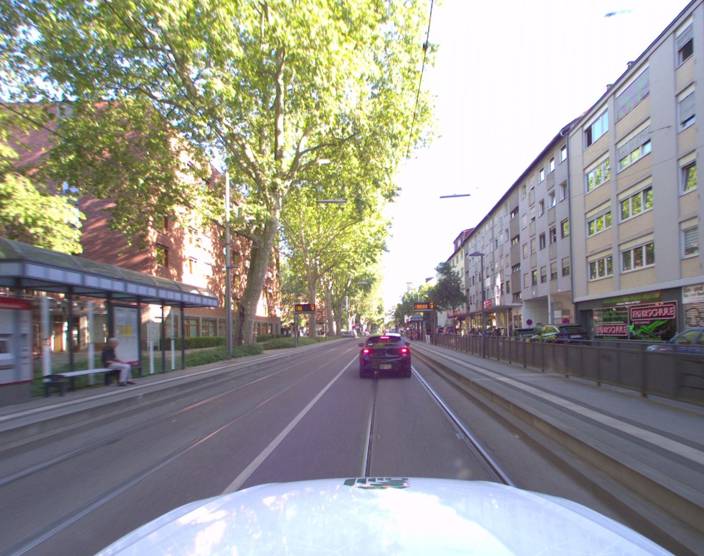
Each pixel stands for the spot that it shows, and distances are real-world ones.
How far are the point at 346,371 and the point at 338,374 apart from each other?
0.88 metres

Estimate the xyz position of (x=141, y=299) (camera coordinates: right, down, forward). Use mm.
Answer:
(-6300, 703, 12240)

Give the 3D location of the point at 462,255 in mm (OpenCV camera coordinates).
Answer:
(18730, -3407, 66681)

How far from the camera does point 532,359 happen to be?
37.4ft

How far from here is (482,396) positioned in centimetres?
756

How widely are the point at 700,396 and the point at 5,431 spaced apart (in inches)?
376

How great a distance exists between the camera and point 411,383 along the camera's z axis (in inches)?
433

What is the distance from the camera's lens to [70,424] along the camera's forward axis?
6.16 m

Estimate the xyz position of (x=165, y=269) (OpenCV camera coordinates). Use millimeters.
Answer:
(-16437, -558, 36322)

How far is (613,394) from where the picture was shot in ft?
21.7

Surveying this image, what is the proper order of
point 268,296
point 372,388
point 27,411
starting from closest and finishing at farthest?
point 27,411 → point 372,388 → point 268,296

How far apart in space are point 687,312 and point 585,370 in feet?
42.3

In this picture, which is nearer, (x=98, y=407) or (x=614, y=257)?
(x=98, y=407)

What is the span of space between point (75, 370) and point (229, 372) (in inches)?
178

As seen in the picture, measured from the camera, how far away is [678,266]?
1722 cm

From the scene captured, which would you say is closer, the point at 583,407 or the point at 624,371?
the point at 583,407

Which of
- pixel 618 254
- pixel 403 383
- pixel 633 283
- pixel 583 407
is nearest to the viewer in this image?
pixel 583 407

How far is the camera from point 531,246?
115 feet

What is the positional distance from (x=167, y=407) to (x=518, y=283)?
119 feet

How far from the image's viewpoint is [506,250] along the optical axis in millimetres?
42418

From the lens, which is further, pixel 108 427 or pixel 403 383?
pixel 403 383

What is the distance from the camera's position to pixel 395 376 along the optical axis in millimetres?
12748

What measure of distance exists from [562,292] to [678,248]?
43.0 feet
